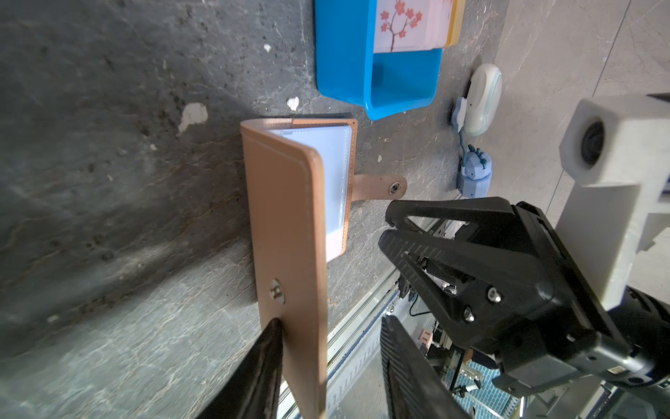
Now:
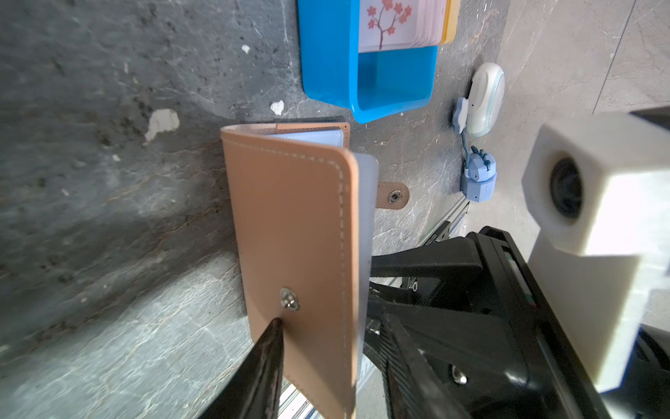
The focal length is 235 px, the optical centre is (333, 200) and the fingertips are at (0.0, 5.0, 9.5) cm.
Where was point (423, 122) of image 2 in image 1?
[424, 120]
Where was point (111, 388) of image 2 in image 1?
[141, 360]
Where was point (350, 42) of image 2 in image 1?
[366, 43]
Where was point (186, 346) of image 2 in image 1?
[206, 325]
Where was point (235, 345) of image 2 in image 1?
[248, 327]
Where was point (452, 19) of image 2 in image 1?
[456, 23]
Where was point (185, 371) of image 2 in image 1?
[204, 349]
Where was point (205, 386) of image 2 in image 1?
[221, 365]
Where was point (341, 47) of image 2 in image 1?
[356, 48]
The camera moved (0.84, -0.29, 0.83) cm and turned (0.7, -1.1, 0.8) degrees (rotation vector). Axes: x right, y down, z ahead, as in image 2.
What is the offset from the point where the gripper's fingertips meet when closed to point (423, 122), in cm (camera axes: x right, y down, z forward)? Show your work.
Match in image 1: (424, 120)
Lens distortion: small
With the camera's turn undone = (424, 120) rotated by (-0.7, 1.1, -0.8) degrees = (428, 121)
Parallax in x = 428 - 423 = 5 px, too small to triangulate
Depth ~ 26.8 cm
Right of the camera ~ 10.3 cm
Down from the camera ~ -8.3 cm
From the fingertips = (right, down, depth) - fingertips = (10.3, -8.3, 26.8) - (0.0, 5.0, 9.5) = (10.3, -13.3, 17.3) cm
Would the fingertips close on that exact spot? no
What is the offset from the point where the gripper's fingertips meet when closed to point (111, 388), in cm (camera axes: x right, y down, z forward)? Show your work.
Match in image 1: (141, 360)
Lens distortion: small
With the camera's turn undone = (141, 360) rotated by (-0.7, 1.1, -0.8) degrees = (149, 364)
Parallax in x = 149 - 111 = 38 px
Pixels from centre = 149 - 333 = -184 px
Depth = (focal length * move right - pixels from centre * move ahead) / parallax = (235 * 0.84 - (-184) * 0.83) / 38 = (197.4 - (-152.72)) / 38 = 350.12 / 38 = 9.2 cm
Right of the camera ~ -8.7 cm
Down from the camera ~ 6.9 cm
From the fingertips = (right, down, depth) - fingertips = (-8.7, 6.9, 9.2) - (0.0, 5.0, 9.5) = (-8.7, 1.9, -0.3) cm
Would the fingertips close on that exact spot? no
